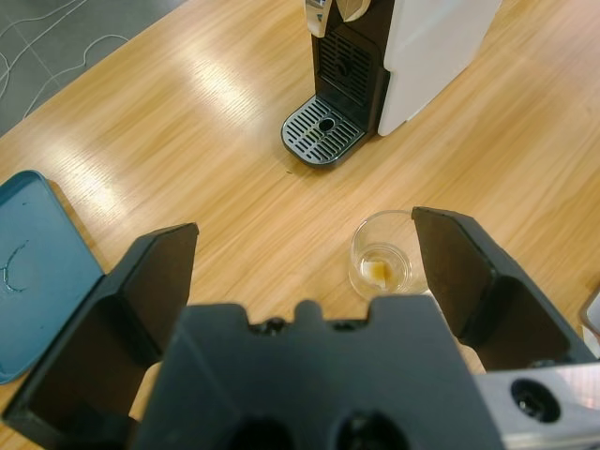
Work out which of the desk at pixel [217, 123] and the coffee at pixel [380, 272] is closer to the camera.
the coffee
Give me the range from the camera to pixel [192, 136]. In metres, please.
0.374 m
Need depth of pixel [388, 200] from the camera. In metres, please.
0.321 m
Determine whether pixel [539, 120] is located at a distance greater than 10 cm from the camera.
yes
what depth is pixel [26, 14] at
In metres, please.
1.759 m
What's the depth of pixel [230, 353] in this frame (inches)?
1.9 in
